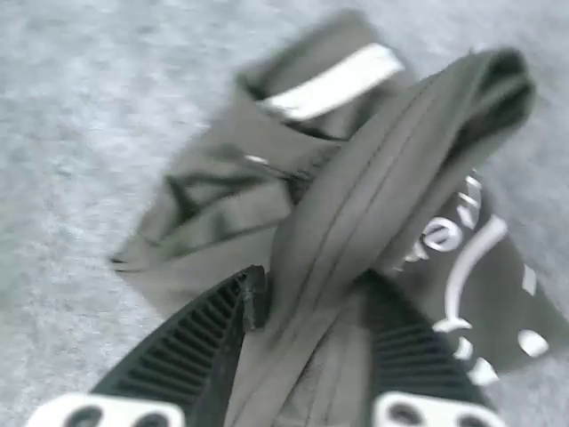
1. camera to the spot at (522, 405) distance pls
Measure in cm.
21.1cm
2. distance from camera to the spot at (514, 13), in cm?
15.2cm
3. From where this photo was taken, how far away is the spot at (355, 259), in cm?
11.8cm
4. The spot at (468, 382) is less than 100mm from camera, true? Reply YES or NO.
YES
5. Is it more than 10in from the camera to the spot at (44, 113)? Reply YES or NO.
NO
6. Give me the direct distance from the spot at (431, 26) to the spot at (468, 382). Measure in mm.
128mm
